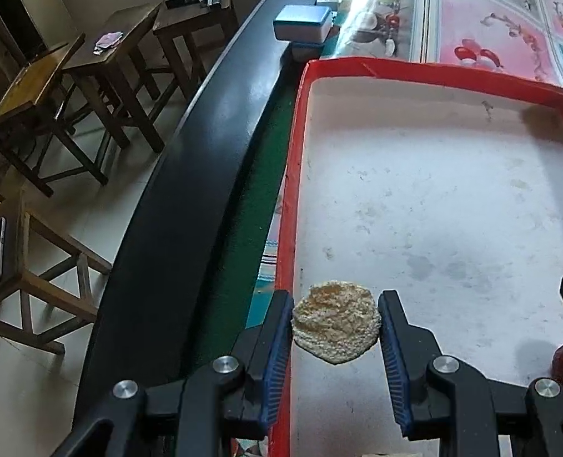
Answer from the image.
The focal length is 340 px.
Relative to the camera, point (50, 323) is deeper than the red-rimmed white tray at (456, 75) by 80.8 cm.
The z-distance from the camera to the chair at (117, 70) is 93.8 cm.
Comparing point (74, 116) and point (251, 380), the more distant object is point (74, 116).
